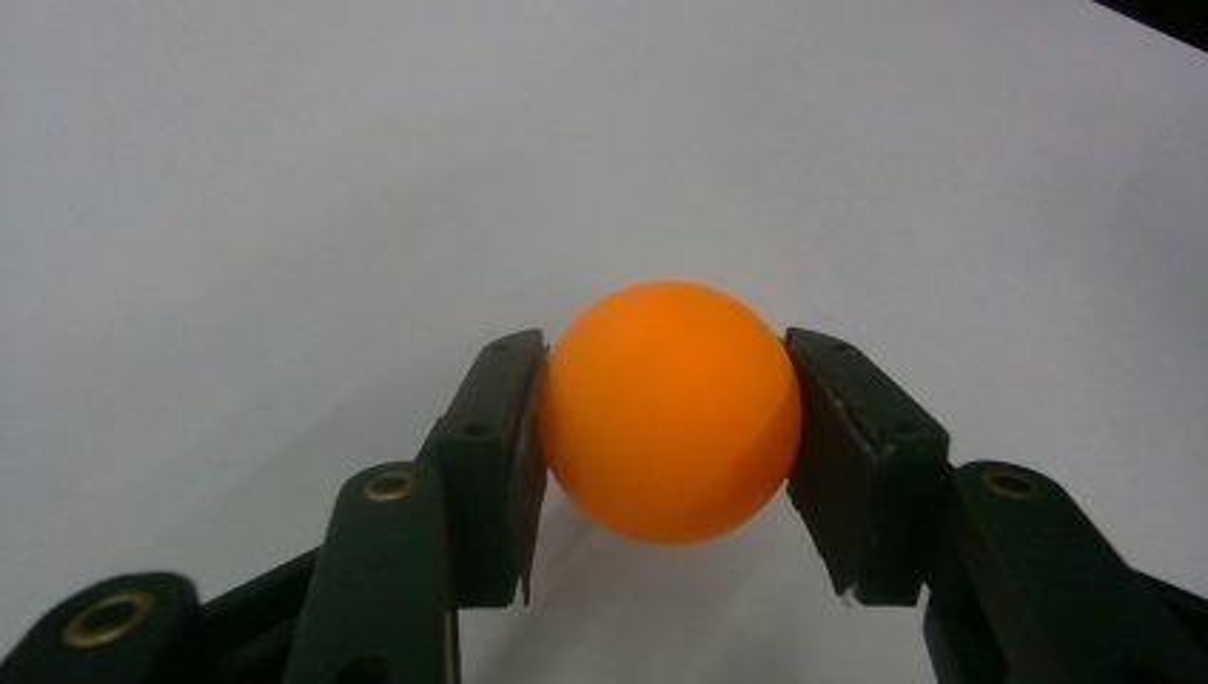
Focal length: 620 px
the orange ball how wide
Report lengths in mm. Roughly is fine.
around 34 millimetres
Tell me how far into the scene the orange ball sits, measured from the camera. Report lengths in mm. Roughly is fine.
around 69 millimetres
